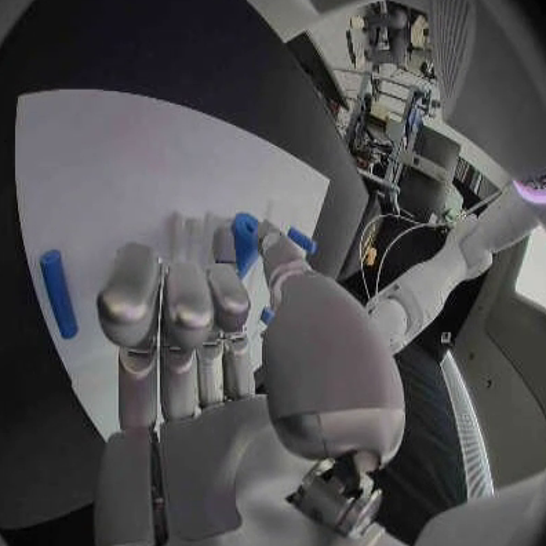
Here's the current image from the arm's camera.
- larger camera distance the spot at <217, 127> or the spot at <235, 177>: spot at <235, 177>
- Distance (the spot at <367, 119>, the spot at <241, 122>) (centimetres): 138.7
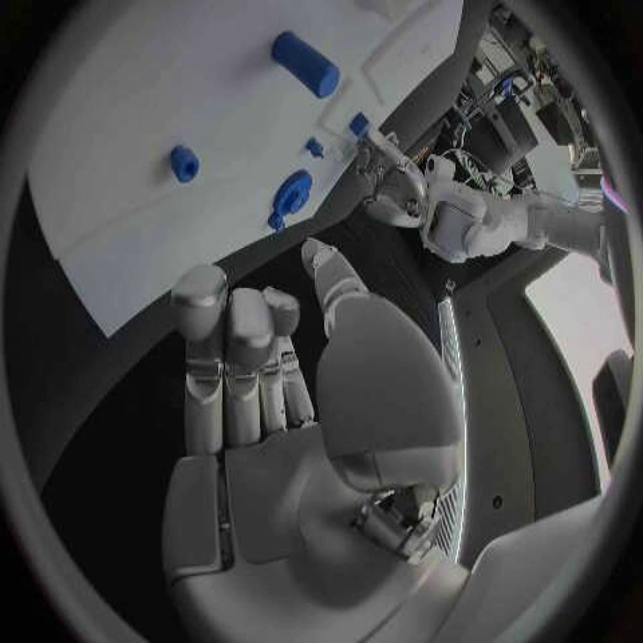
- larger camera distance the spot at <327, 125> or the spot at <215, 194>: spot at <327, 125>
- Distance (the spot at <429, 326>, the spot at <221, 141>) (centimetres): 261.8
